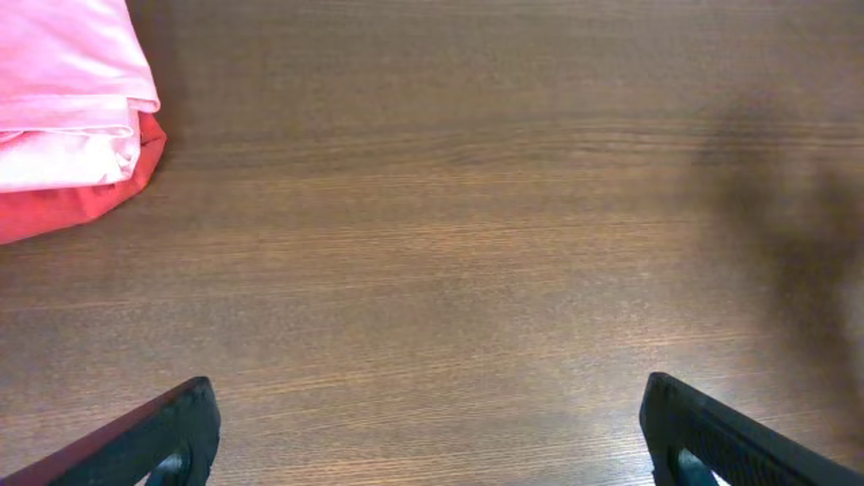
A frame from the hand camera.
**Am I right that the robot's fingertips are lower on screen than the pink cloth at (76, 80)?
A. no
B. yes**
B

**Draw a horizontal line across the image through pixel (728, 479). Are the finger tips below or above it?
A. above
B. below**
A

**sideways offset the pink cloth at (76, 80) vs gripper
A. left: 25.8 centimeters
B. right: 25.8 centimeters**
A

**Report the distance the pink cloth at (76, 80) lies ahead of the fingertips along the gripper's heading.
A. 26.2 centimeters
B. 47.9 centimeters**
A

